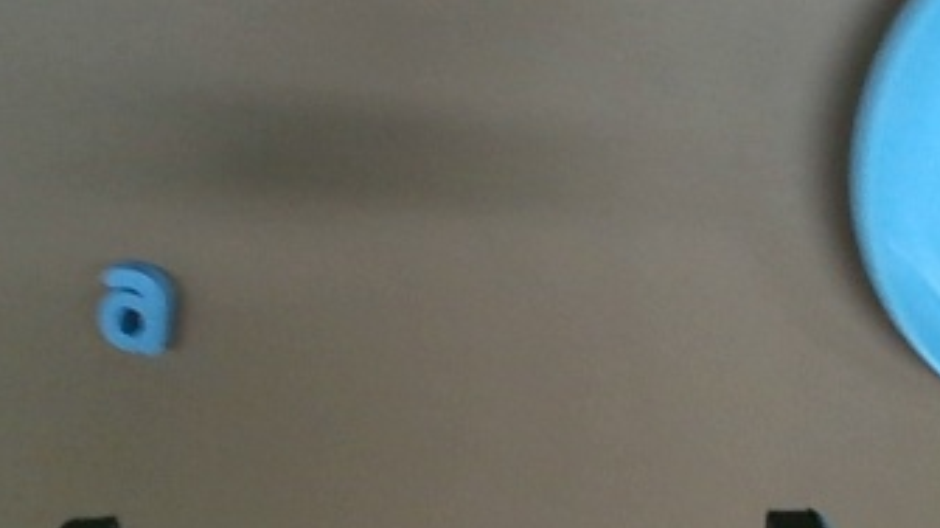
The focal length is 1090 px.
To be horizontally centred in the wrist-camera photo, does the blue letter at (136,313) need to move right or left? right
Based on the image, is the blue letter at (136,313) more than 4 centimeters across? nope
